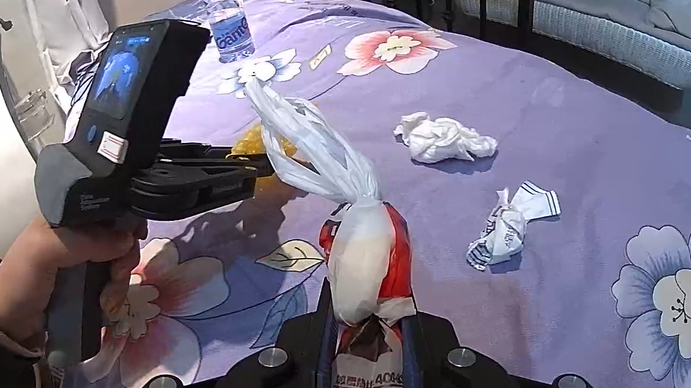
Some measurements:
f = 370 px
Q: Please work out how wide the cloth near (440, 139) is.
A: about 3.8 cm
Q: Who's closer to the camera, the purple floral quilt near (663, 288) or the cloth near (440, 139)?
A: the purple floral quilt
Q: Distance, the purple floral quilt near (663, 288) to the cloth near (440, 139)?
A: about 21.4 cm
